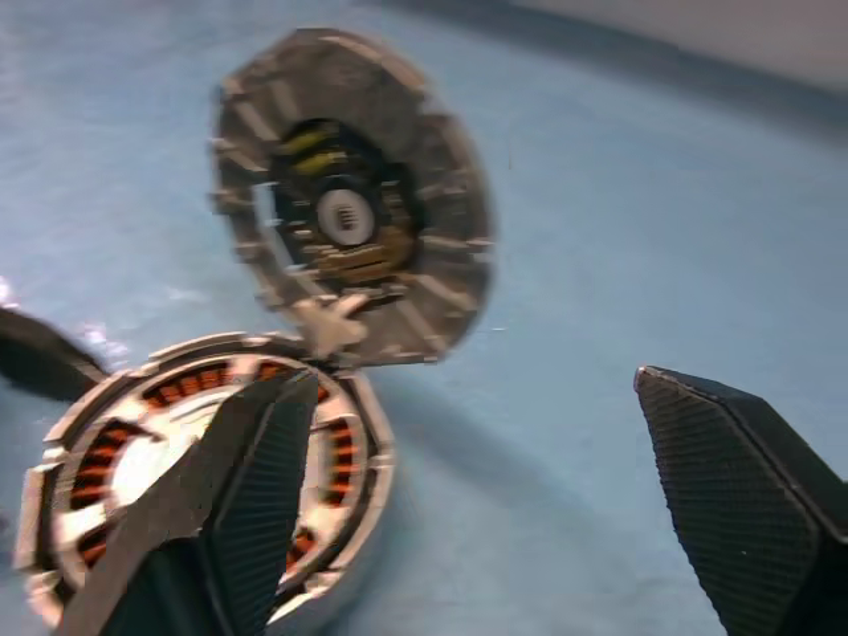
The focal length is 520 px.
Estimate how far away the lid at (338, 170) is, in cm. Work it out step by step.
True size ≈ 9.0 cm
Endpoints: (274, 48), (438, 358)
Size in pixels = √((438 - 274)² + (358 - 48)²) = 351 px
Distance from the camera = focal length · true size / size in pixels = 520 · 9.0 / 351 = 13.3 cm
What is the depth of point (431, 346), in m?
0.141
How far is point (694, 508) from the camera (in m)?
0.083
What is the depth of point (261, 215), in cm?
16.1
